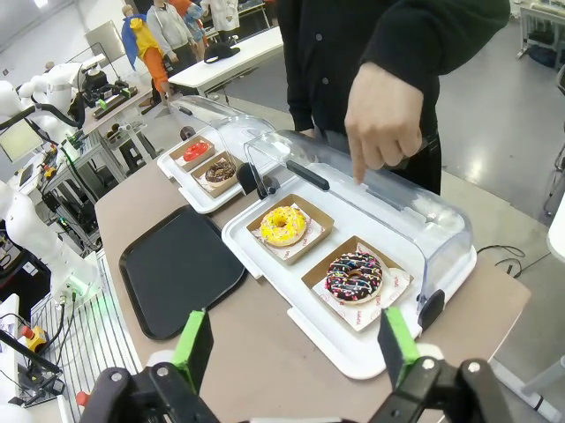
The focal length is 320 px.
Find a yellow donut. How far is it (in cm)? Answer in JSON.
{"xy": [283, 225], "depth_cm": 61.6}
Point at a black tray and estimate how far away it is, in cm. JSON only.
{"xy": [179, 269], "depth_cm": 66.8}
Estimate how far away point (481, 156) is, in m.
1.51
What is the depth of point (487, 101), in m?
1.79
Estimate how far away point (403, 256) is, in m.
0.49
